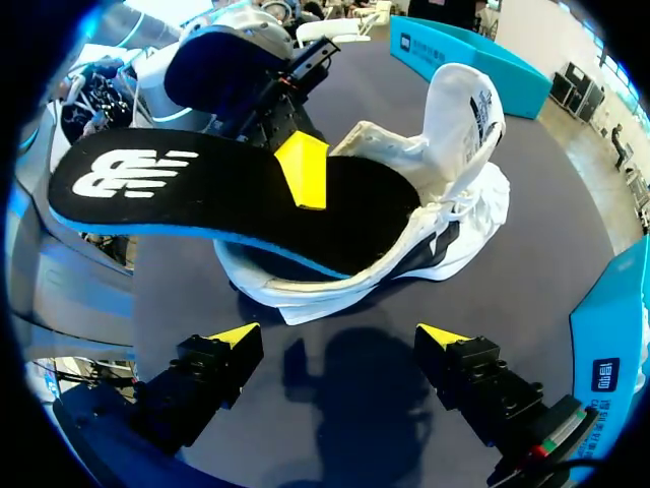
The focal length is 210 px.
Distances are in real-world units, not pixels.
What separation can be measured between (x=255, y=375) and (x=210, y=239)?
0.571 ft

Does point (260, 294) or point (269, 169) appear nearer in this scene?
point (269, 169)

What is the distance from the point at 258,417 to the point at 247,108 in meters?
0.281

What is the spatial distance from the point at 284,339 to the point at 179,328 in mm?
149

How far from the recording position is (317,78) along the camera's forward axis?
4.61 inches

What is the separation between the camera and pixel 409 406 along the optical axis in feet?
0.513

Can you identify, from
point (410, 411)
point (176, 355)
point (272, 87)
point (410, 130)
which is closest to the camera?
point (272, 87)

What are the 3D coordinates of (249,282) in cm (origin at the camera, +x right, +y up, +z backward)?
(-5.1, -1.8, -11.4)

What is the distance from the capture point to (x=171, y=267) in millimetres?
231

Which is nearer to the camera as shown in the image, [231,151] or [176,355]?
[231,151]

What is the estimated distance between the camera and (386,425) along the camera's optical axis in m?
0.151

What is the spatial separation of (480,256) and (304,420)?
0.834ft

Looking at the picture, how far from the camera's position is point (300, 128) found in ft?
0.325

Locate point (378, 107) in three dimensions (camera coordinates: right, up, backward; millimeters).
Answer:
(68, 247, -307)

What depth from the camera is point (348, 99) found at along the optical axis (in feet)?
1.060

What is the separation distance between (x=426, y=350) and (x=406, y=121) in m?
0.329

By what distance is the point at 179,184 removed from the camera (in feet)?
0.217

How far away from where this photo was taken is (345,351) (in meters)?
0.183

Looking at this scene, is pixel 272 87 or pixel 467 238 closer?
pixel 272 87

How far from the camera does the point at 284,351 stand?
0.187 metres

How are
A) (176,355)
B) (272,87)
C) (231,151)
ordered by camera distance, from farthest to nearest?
1. (176,355)
2. (272,87)
3. (231,151)

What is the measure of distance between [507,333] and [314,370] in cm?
20.9

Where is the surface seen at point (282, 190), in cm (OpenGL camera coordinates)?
(-2.8, 2.9, -10.0)
